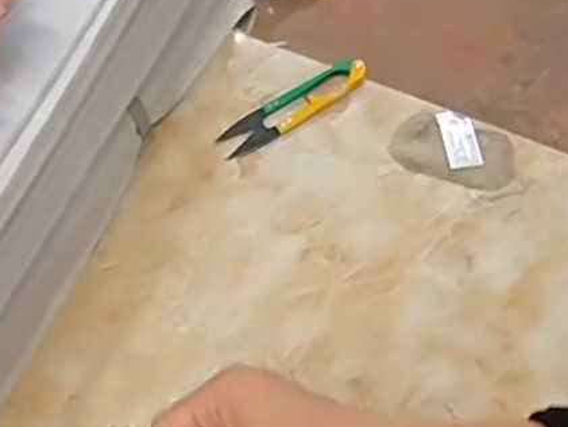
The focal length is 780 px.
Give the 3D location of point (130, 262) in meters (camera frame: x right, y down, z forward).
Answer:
(-0.091, 0.030, 0.461)

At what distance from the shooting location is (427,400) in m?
0.423

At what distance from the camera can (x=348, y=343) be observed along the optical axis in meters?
0.434

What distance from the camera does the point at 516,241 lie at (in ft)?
1.498

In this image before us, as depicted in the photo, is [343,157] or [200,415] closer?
[200,415]

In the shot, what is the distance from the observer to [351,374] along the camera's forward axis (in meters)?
0.429

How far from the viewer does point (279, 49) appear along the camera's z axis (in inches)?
20.76

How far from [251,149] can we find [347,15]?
128 millimetres

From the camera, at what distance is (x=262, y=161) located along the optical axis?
0.485m

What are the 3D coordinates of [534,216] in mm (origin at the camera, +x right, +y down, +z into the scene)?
(149, 3, 463)

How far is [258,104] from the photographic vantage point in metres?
0.500

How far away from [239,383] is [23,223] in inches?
5.86

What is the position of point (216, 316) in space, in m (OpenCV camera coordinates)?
(-0.038, 0.060, 0.443)

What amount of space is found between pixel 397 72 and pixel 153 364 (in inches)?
9.81

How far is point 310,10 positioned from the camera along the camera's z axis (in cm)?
55.3

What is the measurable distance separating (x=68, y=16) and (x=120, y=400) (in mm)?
204

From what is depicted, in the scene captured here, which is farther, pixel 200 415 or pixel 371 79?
pixel 371 79

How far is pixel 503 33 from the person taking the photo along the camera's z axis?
534 millimetres

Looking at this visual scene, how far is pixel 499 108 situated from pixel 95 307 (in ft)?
0.933

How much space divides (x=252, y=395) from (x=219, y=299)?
0.126 m
